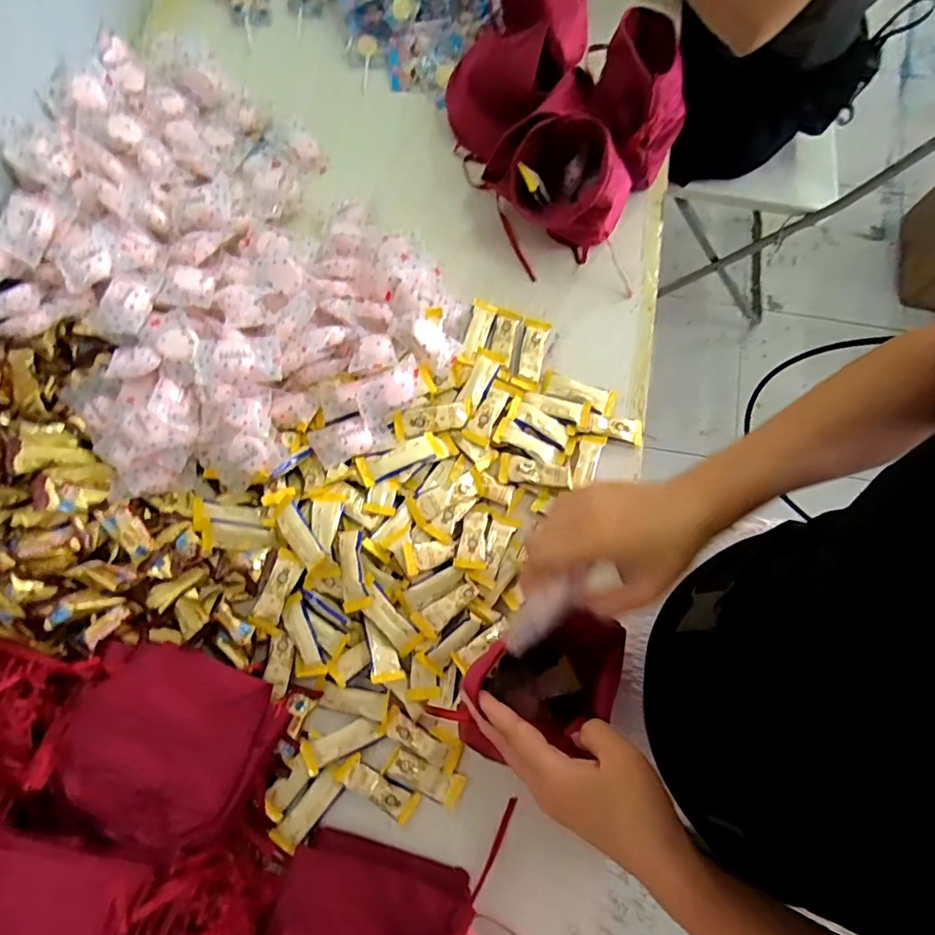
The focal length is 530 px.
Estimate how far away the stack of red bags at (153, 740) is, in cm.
48.4
